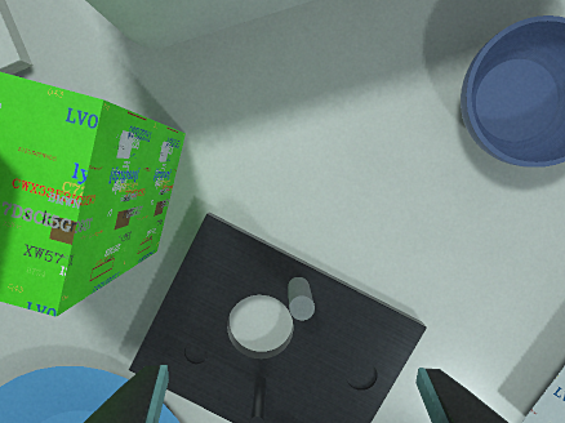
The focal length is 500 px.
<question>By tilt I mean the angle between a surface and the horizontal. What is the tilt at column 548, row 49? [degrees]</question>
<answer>52</answer>
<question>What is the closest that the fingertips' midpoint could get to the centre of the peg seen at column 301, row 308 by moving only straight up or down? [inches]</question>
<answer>1</answer>
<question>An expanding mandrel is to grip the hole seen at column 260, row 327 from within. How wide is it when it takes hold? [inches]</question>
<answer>2</answer>
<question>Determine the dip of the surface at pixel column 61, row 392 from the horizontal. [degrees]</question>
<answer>17</answer>
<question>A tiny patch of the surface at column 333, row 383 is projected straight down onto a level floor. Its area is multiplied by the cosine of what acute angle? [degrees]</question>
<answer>0</answer>
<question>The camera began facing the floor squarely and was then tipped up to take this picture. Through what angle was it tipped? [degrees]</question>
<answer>4</answer>
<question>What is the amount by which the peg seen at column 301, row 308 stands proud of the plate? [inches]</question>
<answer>2</answer>
